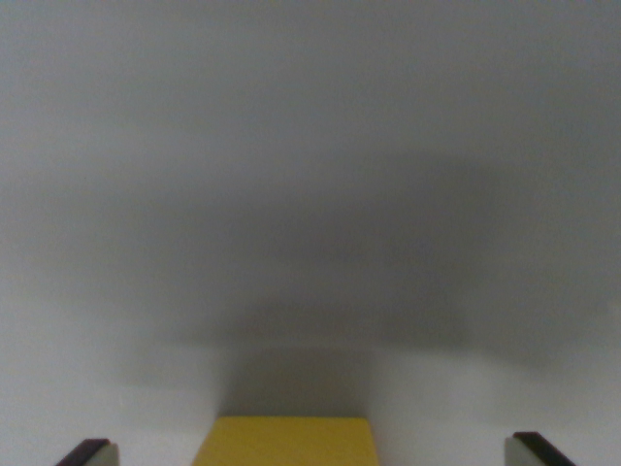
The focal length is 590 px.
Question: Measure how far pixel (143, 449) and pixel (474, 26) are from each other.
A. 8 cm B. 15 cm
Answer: B

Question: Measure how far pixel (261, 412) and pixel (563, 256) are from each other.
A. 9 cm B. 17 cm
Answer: A

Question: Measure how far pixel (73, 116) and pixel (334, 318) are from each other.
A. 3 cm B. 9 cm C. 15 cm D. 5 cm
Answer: B

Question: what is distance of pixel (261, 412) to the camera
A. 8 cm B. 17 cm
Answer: B

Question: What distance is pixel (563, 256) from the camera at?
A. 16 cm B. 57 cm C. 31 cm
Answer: A

